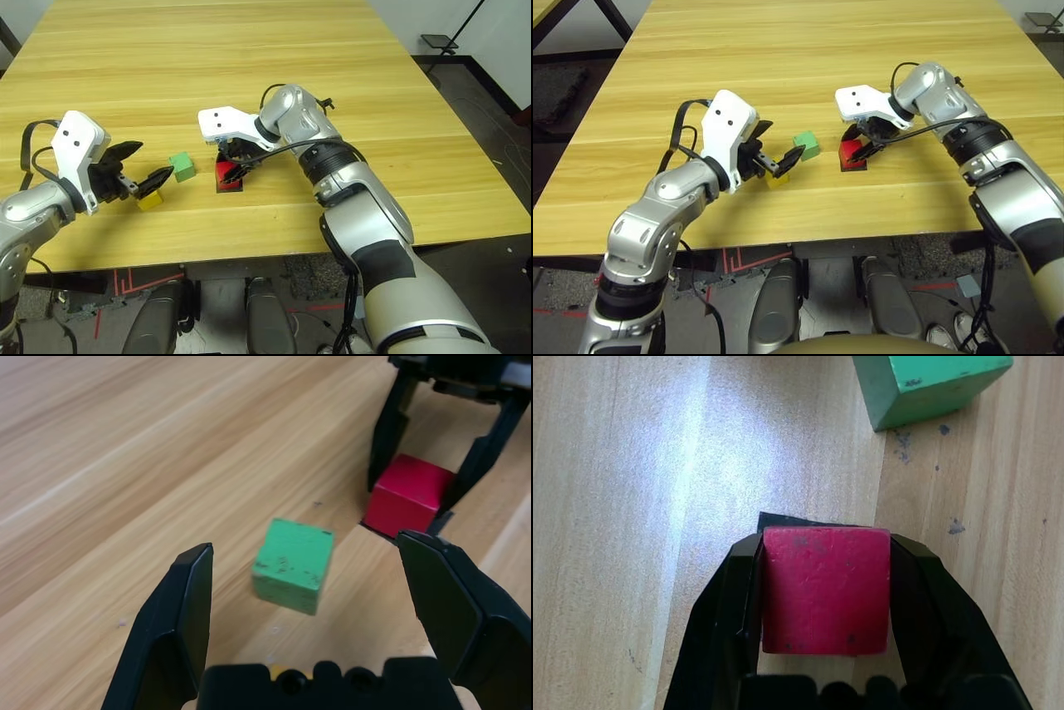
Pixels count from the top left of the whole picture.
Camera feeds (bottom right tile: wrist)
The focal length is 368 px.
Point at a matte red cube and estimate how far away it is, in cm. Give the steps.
Location: (825, 593)
Edges: (826, 526), (826, 654)
Span in the image = 654 - 526 = 128 px
Physical span ≈ 4.1 cm
Distance from the camera = focal length * physical span / span in the image = 368 * 4.1 / 128 = 11.8 cm
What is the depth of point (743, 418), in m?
0.157
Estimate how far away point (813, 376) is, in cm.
15.4
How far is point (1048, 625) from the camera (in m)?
0.147
